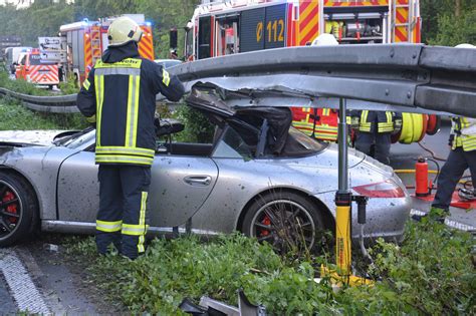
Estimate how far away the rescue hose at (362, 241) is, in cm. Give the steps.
Endpoints: (361, 223), (370, 263)
Actual size ≈ 25.9 cm
Size in pixels = sqrt((370 - 361)^2 + (263 - 223)^2) = 41 px
Focal length ≈ 740 px
Depth = focal length * actual size / size in pixels = 740 * 25.9 / 41 = 467.5 cm
